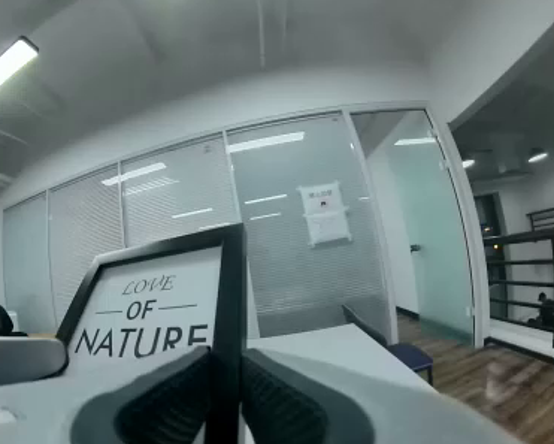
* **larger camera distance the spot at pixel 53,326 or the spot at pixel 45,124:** the spot at pixel 45,124
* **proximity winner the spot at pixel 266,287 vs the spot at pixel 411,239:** the spot at pixel 266,287
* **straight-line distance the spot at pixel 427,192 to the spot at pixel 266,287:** 1.97 meters
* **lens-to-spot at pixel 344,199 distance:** 1.83 meters
